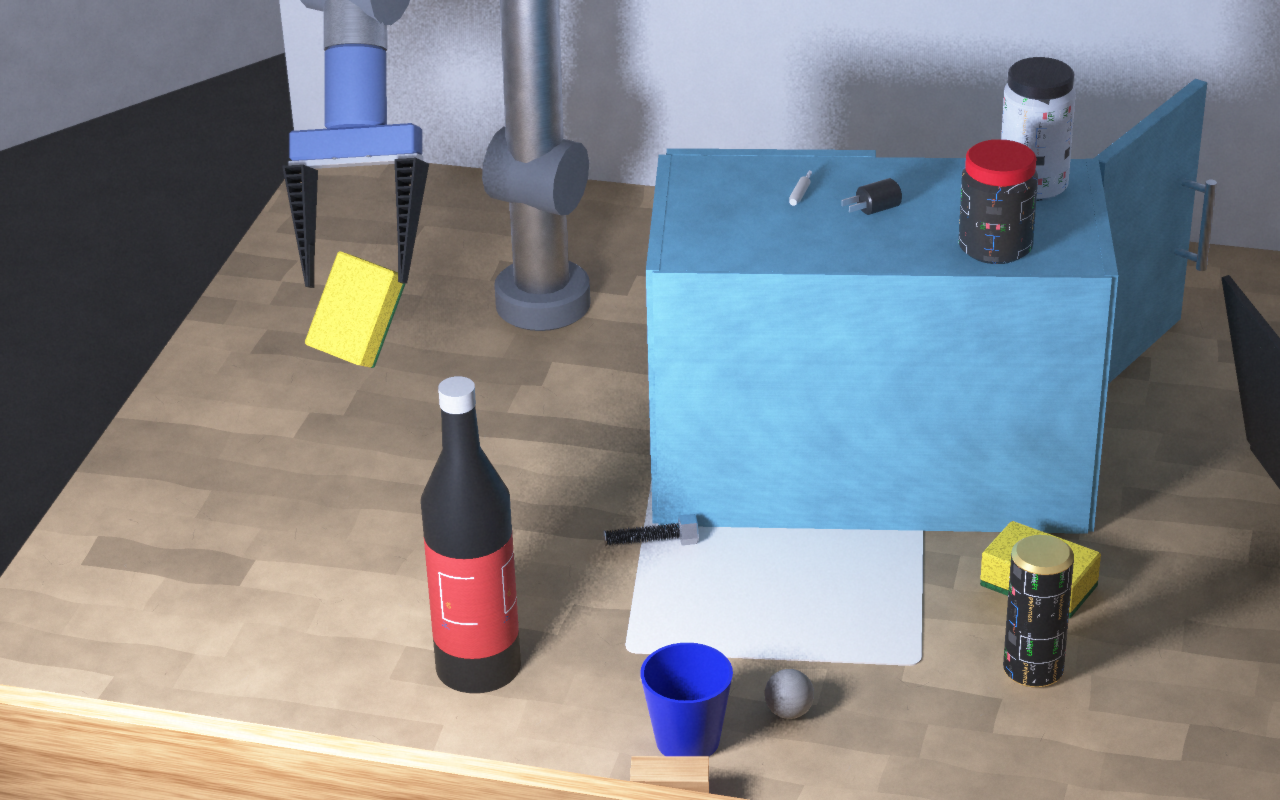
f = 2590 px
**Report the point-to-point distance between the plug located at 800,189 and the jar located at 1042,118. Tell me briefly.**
~0.23 m

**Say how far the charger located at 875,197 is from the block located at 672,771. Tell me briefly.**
That's roughly 0.57 m.

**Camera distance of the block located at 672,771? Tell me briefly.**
The depth is 2.12 m.

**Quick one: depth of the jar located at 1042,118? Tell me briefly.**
I'd estimate 2.33 m.

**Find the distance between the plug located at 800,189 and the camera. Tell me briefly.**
Estimated at 2.39 m.

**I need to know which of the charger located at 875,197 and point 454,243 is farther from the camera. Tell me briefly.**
I'd go with point 454,243.

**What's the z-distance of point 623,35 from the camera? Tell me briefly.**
I'd estimate 2.89 m.

